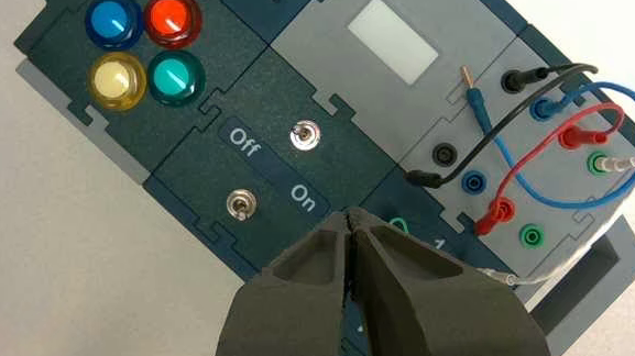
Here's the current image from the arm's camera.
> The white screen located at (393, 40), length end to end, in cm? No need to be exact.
5
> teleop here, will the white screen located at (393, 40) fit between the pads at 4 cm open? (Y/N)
Y.
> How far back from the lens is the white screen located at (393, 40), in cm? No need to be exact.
26
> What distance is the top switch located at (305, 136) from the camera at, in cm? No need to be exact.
26
